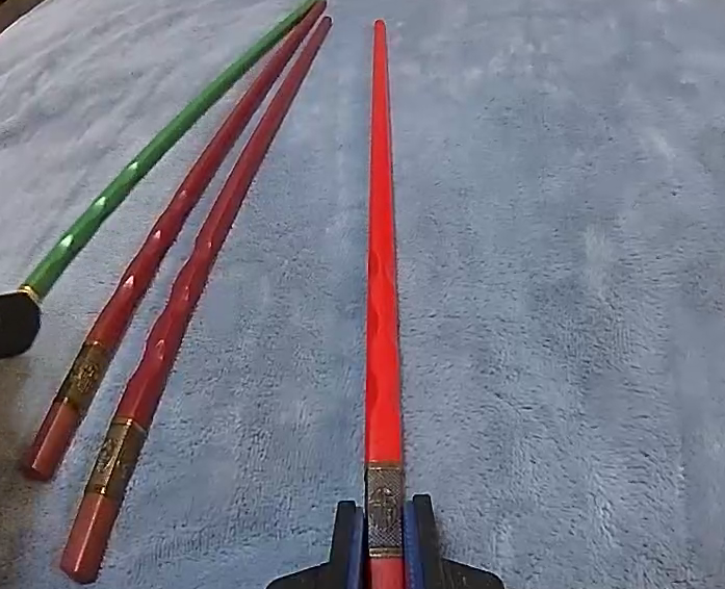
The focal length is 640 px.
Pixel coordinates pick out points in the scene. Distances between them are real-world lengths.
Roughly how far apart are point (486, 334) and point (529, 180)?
0.055 m

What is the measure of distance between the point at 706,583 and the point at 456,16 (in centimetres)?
23.3

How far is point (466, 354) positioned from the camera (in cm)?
14.5

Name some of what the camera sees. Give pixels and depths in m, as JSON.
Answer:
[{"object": "bright red chopstick", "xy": [380, 287], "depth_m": 0.159}]

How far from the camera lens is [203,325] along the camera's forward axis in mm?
167

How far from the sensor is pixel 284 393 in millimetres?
147

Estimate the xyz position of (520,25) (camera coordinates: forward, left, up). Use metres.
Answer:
(0.240, -0.062, 0.110)

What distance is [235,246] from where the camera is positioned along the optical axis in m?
0.184

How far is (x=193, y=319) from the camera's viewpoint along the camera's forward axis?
169mm

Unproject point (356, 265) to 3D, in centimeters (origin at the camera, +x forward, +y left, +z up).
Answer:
(16.9, 0.2, 0.8)

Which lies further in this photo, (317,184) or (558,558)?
(317,184)

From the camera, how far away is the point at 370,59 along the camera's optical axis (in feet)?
0.789

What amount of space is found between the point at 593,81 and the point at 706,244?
0.269 ft

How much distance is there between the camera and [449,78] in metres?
0.221

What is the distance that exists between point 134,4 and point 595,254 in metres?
0.335

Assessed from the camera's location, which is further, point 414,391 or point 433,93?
point 433,93

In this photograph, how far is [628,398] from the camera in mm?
128

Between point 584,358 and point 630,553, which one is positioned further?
point 584,358
